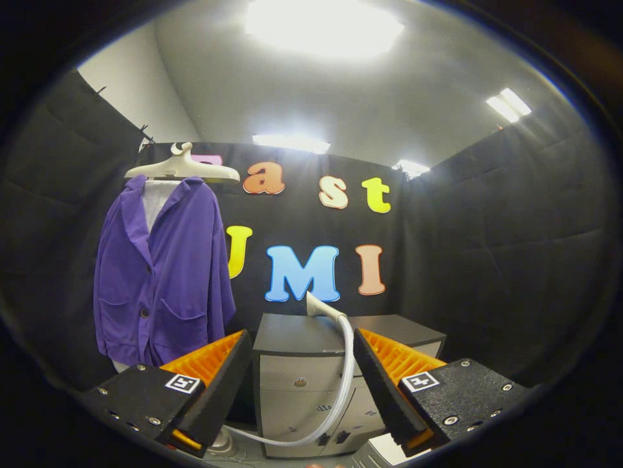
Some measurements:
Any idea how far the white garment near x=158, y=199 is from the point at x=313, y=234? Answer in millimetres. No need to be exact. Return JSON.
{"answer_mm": 766}

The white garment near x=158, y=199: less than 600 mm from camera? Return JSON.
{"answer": true}

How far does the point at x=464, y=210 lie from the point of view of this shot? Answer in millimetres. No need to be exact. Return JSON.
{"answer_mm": 825}

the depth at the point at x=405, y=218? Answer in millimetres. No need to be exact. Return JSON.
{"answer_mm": 1198}

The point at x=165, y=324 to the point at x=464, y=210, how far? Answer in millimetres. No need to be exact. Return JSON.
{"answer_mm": 1211}

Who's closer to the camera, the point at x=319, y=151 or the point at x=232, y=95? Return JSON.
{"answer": "point at x=319, y=151"}

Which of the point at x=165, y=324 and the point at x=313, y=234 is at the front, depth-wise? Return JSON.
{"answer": "point at x=165, y=324"}

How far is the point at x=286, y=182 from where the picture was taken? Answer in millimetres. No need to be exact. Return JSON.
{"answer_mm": 1149}

